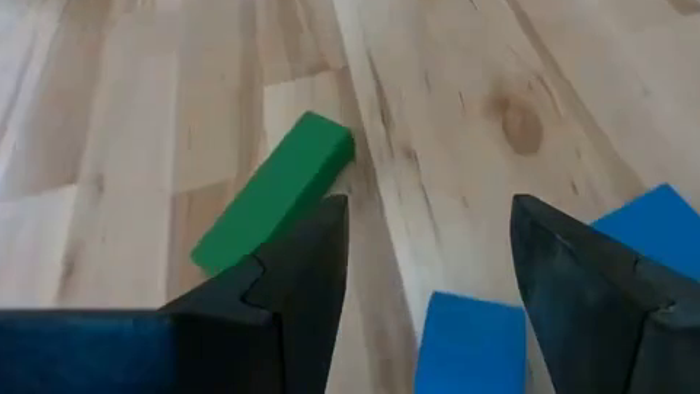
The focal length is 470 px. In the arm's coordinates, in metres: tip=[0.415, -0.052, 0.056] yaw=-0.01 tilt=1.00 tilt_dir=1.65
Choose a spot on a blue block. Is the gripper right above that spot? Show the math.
Blue block: at (475, 339)
Where the gripper would land: (446, 295)
Gap right in the picture ≈ 0.007 m
Gap up in the picture ≈ -0.015 m
Picture right, in the arm's axes = (cos(yaw), sin(yaw)) = (cos(-0.01), sin(-0.01)) = (1.000, -0.010)
Picture up, in the arm's axes = (-sin(yaw), cos(yaw)) = (0.010, 1.000)
Move = gap right × picture right + gap up × picture up = 0.007 × (1.000, -0.010) + (-0.015) × (0.010, 1.000) = (0.007, -0.015) m
Target = tip + move = (0.415, -0.052) + (0.007, -0.015) = (0.422, -0.067) m
Length of the move = √(0.007² + (-0.015)²) = 0.017 m
Lined up (within 0.02 m)? 0.017 < 0.02, so yes
